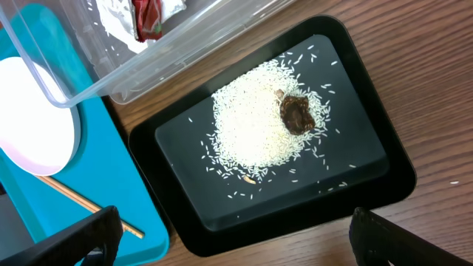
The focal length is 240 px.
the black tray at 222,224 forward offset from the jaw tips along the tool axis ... 176 millimetres
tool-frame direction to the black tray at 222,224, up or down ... Down
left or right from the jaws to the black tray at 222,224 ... Left
